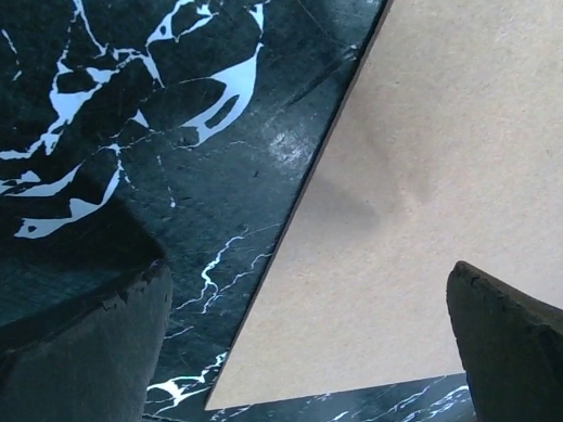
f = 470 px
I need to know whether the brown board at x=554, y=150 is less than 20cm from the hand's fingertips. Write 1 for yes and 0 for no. 1
